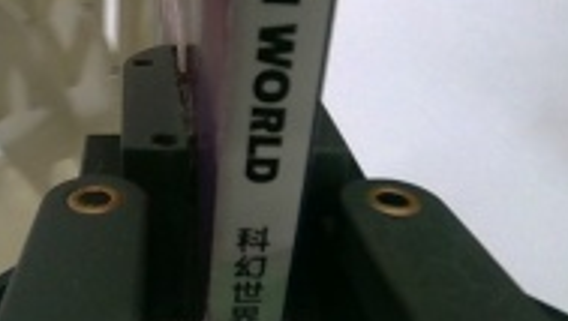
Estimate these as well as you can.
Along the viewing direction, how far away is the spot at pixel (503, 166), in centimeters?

Its depth is about 48.1 centimeters.

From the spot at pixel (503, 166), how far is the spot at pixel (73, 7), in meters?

The distance is about 0.309 meters.

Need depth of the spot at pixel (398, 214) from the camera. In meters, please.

Looks like 0.079 meters.

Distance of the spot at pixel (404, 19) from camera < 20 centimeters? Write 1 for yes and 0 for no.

0

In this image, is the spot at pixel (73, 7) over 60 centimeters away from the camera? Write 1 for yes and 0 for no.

0

